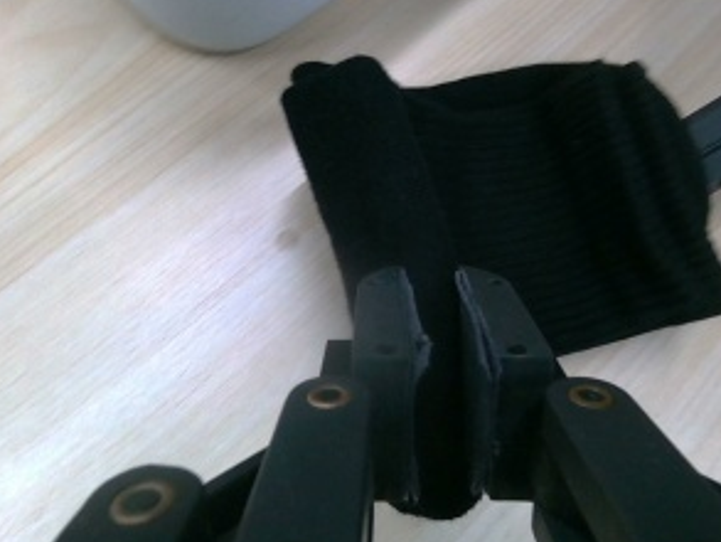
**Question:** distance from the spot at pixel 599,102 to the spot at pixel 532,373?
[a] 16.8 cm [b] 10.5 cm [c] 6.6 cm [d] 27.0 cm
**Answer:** [b]

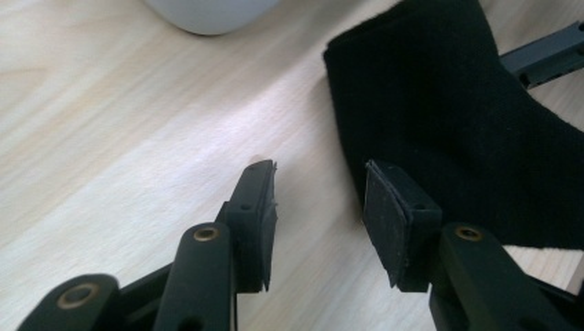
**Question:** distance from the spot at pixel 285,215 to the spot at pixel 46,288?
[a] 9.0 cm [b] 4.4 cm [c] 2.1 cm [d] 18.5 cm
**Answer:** [a]

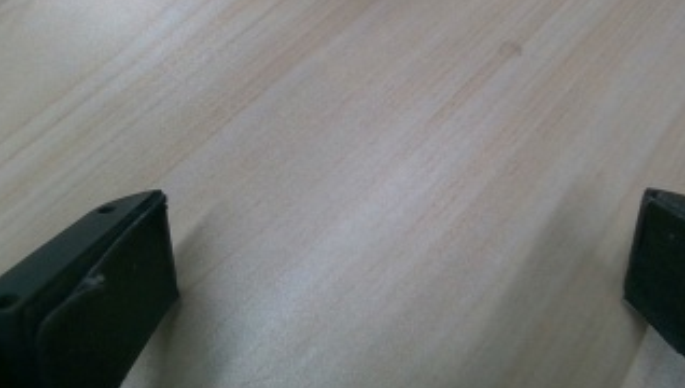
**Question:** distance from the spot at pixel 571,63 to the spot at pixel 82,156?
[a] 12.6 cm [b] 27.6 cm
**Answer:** [a]

